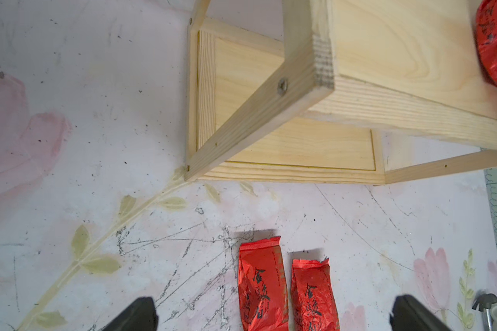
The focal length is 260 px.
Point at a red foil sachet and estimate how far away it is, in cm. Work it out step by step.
Position in the image: (316, 316)
Edges: (294, 311), (335, 305)
Size in pixels = √((335 - 294)² + (311 - 305)²) = 41 px
Real size ≈ 5.0 cm
Distance = focal length × real size / size in pixels = 260 × 5.0 / 41 = 31.7 cm
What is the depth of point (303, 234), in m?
0.348
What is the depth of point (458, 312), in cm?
47.9
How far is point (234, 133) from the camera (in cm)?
15.8
